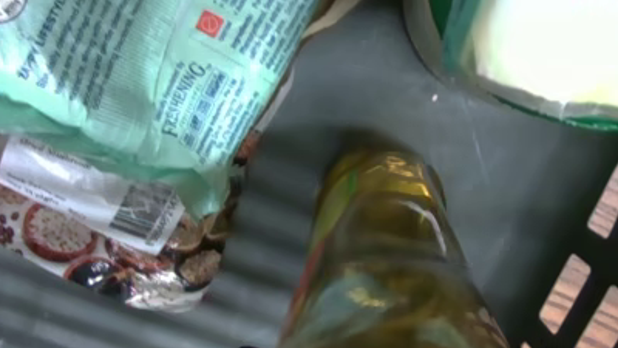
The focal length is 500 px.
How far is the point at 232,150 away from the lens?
138 mm

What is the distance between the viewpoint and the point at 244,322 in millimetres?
198

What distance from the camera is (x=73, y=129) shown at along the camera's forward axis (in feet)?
0.405

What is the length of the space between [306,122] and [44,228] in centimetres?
8.8

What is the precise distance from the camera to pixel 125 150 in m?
0.130

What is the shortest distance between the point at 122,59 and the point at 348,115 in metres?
0.078

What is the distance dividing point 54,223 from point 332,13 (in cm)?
10.9

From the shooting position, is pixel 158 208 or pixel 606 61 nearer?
pixel 606 61

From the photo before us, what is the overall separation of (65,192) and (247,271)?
0.069 m

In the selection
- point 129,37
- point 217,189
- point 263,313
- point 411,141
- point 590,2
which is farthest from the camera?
point 263,313

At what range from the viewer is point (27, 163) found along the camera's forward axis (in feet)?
0.480

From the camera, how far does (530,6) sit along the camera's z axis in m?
0.060

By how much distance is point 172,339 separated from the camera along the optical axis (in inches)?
7.96

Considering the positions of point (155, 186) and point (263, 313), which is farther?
point (263, 313)

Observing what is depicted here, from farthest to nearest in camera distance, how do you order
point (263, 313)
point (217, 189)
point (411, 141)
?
point (263, 313) > point (411, 141) > point (217, 189)

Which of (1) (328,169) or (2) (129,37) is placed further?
(1) (328,169)

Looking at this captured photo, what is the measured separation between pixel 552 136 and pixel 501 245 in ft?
0.144

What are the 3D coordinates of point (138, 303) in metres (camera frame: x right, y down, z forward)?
(-0.059, 0.046, 0.183)

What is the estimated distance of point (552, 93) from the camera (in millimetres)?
62

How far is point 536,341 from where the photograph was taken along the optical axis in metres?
0.160

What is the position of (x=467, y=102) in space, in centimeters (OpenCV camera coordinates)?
(5.5, -2.5, 17.1)

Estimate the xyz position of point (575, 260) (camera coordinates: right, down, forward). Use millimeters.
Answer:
(88, 28, 155)
